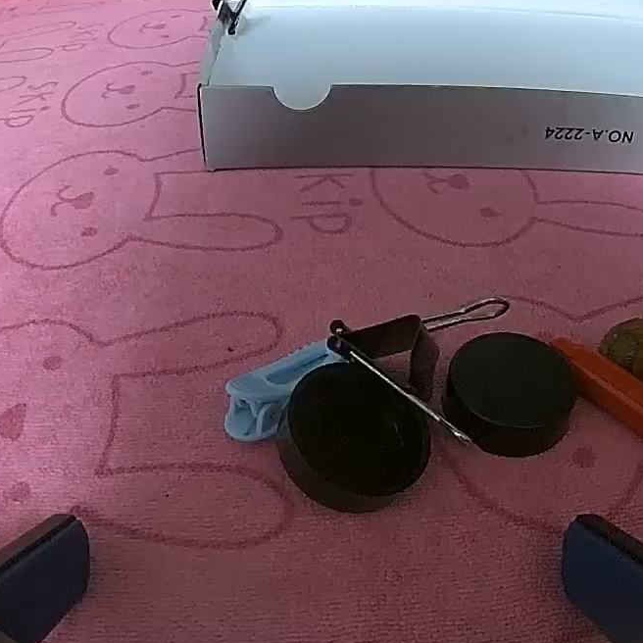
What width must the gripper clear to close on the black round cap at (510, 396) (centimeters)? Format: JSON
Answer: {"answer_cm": 3.2}
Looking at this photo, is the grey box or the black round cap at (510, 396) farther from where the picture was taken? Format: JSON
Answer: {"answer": "grey box"}
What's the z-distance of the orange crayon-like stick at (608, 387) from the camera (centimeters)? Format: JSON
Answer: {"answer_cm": 17.8}
